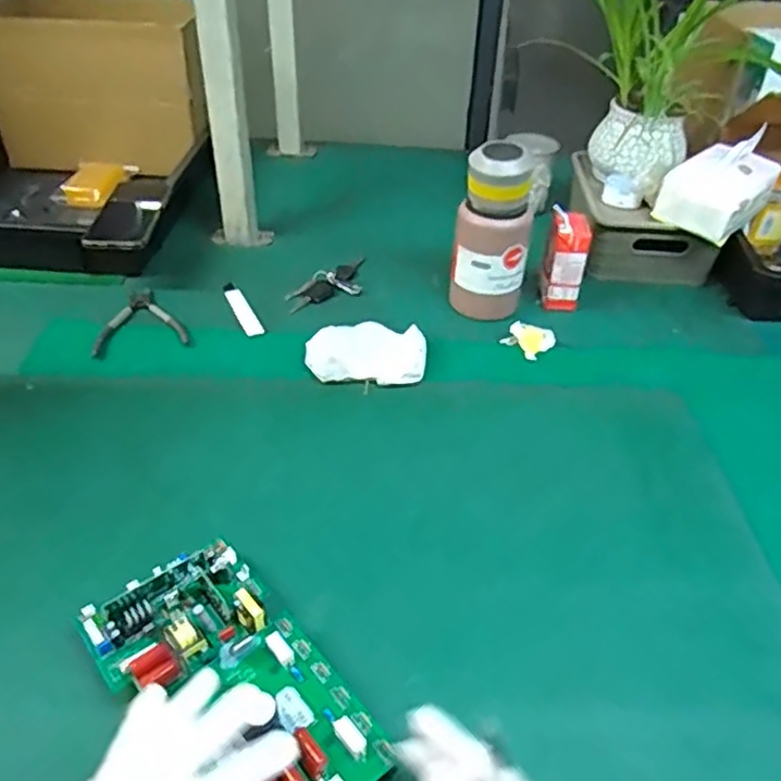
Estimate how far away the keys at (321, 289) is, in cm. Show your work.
Edge pixels: (290, 312), (365, 258)
Physical span parallel to the image plane ~ 12.6 cm
Apparent span = sqrt((365 - 290)**2 + (312 - 258)**2) = 92 px
Focal length ~ 690 px
Depth = focal length * physical span / apparent span = 690 * 12.6 / 92 = 94.5 cm
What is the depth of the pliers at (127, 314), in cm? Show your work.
Edge pixels: (91, 350), (190, 336)
Physical span parallel to the image plane ~ 12.7 cm
Apparent span = sqrt((190 - 91)**2 + (350 - 336)**2) = 100 px
Depth = focal length * physical span / apparent span = 690 * 12.7 / 100 = 87.6 cm
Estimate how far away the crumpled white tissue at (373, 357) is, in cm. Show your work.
Edge pixels: (305, 350), (426, 356)
Physical span parallel to the image plane ~ 14.2 cm
Apparent span = sqrt((426 - 305)**2 + (356 - 350)**2) = 121 px
Depth = focal length * physical span / apparent span = 690 * 14.2 / 121 = 81.0 cm
